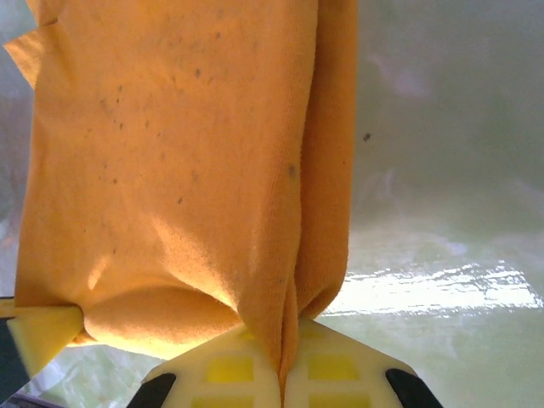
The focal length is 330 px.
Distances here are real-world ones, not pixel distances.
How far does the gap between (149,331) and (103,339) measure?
4.8 cm

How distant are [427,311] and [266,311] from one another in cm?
9.6

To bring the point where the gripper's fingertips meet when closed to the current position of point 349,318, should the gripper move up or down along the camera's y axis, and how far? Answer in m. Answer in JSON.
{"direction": "down", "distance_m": 0.020}

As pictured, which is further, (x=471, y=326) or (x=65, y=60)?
(x=65, y=60)

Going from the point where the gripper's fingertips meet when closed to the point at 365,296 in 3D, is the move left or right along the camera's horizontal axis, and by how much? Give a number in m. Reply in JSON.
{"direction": "right", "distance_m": 0.042}

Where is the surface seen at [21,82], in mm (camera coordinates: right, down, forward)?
(-213, -102, 276)

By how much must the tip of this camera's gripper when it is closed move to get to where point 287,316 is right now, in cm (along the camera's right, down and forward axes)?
(0.1, -0.9, -1.2)

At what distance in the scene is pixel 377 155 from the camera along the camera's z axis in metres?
0.14

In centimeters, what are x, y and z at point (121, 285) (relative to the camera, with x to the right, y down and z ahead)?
(-8.4, 4.4, 18.2)

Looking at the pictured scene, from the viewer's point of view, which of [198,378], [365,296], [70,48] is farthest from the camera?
[70,48]

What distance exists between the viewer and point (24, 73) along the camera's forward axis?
22.6 centimetres

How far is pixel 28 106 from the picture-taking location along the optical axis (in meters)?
0.28

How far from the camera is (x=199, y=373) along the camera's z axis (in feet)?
0.21

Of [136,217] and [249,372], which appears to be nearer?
[249,372]

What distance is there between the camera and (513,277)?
0.12 meters

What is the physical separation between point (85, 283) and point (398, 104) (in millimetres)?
197

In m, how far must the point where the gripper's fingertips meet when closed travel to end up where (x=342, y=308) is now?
0.08

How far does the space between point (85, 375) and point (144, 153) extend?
0.28 metres

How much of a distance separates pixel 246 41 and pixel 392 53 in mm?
60

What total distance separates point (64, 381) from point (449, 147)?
0.44m

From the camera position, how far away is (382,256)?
0.15 meters

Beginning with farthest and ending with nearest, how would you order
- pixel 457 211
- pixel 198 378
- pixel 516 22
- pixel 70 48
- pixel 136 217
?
pixel 70 48, pixel 136 217, pixel 457 211, pixel 516 22, pixel 198 378

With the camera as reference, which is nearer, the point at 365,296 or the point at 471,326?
the point at 471,326

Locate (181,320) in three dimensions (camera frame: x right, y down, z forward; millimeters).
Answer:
(-43, 53, 152)

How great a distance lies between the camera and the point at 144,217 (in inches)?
6.85

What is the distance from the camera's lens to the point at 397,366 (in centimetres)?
6.4

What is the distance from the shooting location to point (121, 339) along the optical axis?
0.18 metres
